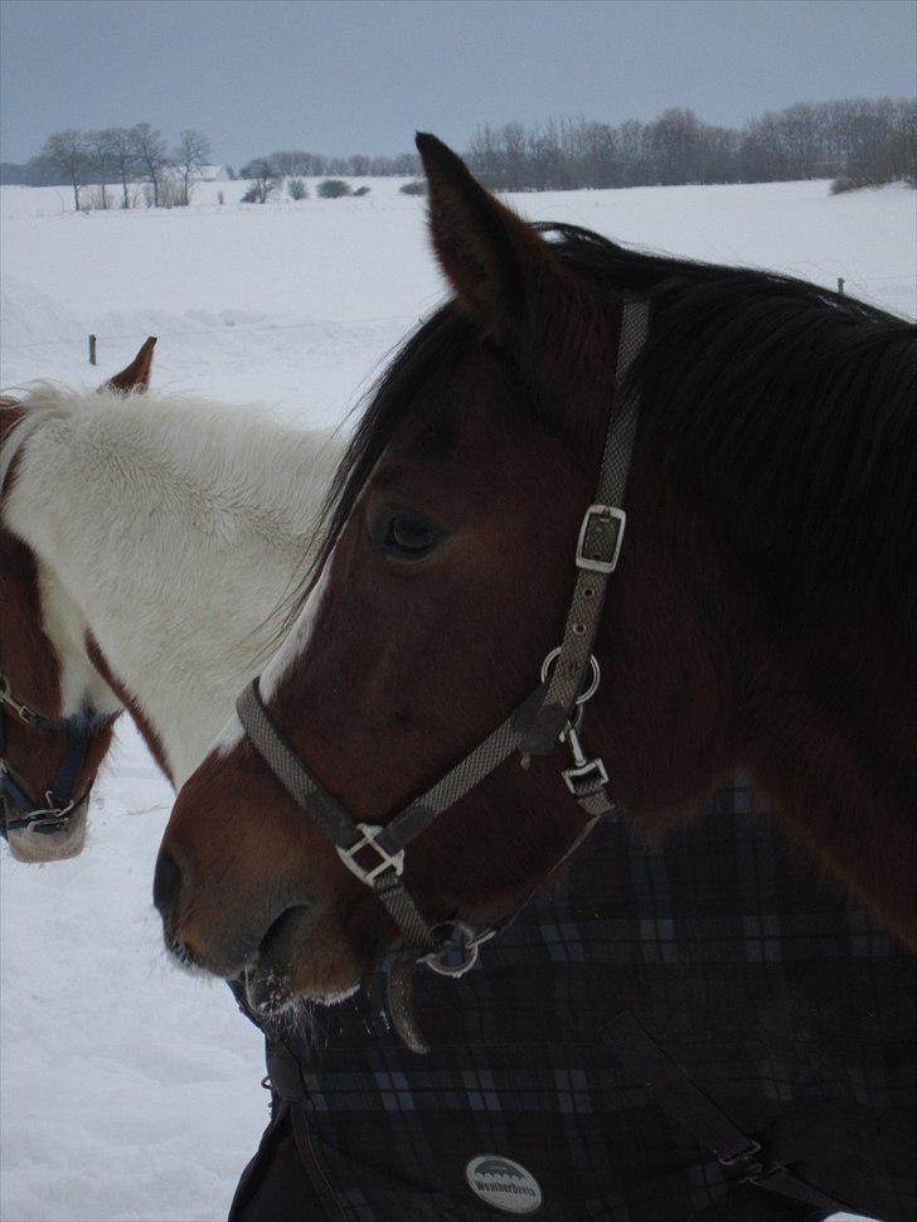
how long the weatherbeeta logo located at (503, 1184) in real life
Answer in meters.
0.068

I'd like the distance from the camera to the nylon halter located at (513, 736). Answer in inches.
39.6

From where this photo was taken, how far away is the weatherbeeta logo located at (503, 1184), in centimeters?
131.5

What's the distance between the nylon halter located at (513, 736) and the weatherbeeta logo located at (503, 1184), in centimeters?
50.3

